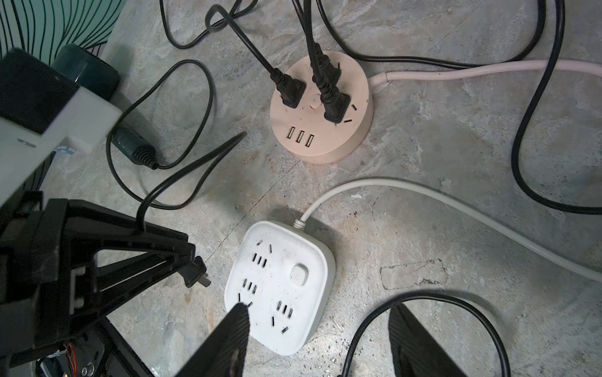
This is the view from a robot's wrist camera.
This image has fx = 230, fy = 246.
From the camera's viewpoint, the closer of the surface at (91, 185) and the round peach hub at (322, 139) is the round peach hub at (322, 139).
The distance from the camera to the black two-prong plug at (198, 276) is 20.9 centimetres.
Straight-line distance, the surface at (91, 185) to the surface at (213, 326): 33.5 centimetres.
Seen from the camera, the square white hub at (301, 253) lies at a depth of 21.7 centimetres.
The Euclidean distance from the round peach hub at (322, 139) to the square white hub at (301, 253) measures 10.4 centimetres.
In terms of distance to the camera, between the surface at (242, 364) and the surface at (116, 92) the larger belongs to the surface at (116, 92).
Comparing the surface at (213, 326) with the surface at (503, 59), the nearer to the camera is the surface at (503, 59).
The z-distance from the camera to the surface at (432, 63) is 22.2 centimetres.
